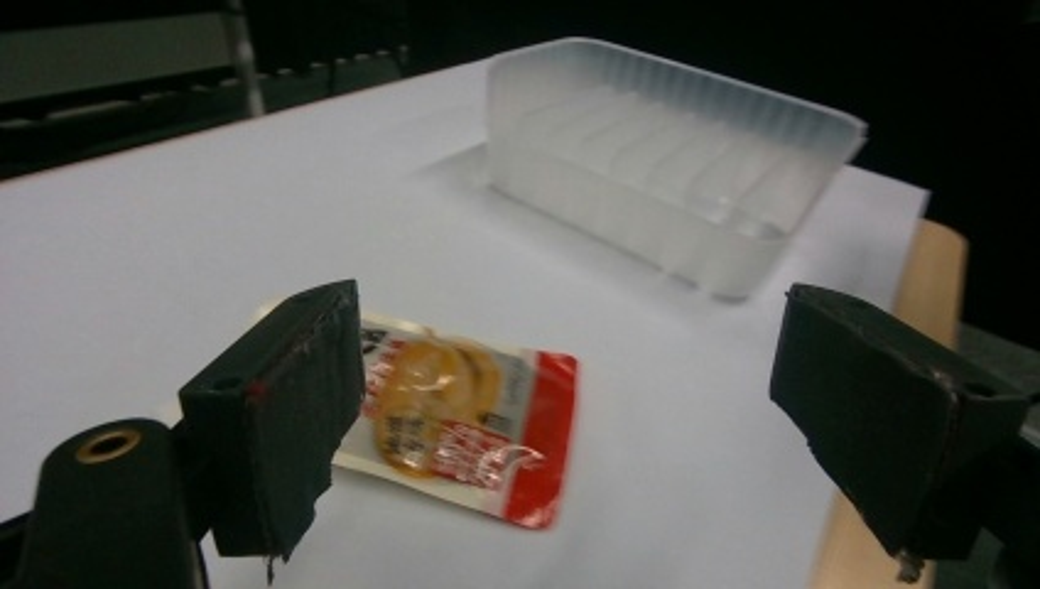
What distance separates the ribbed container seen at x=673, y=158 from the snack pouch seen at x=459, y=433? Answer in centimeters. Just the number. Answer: 31.2
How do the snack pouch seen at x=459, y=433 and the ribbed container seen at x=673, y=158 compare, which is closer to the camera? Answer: snack pouch
